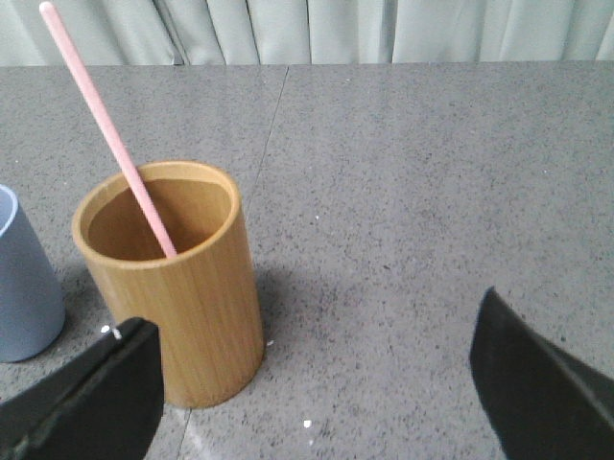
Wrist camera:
[INFO] jaw alignment to the pale pink chopstick: Left 5 inches / up 3 inches.
[INFO] closer to fingertips, the blue cup vs the bamboo holder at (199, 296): The bamboo holder.
[INFO] the pale pink chopstick approach-axis distance ahead of gripper: 6 inches.
